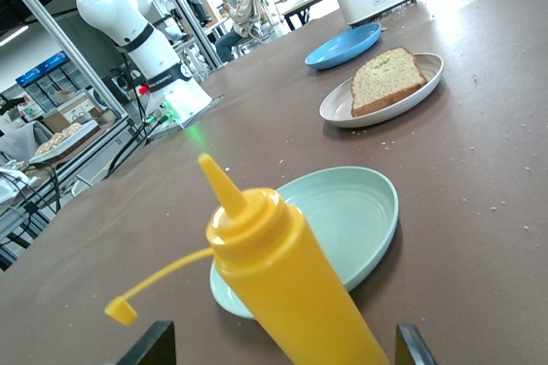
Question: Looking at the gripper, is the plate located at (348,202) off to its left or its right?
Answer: Looks like right.

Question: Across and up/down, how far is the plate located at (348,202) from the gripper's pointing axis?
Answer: It's 4.9 cm right and 2.5 cm up in the gripper's frame.

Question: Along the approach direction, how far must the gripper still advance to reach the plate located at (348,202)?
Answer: 23.5 cm more.

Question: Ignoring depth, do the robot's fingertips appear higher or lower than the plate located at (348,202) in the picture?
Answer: The robot's fingertips are lower in the picture.

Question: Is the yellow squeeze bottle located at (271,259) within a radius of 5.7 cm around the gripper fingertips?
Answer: yep

